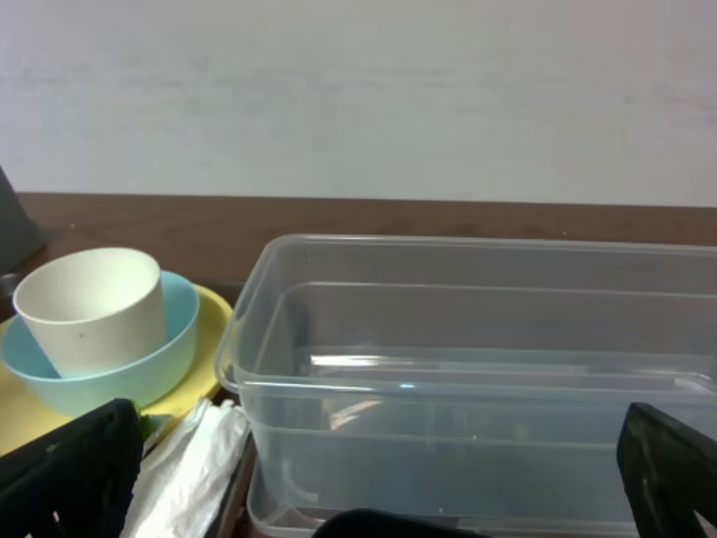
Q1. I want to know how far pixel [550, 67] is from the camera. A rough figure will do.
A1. Looks like 0.52m.

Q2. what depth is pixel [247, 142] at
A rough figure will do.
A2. About 0.59m from the camera.

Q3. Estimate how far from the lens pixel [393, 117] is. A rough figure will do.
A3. Approximately 0.56m.

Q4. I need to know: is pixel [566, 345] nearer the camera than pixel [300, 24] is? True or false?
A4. true

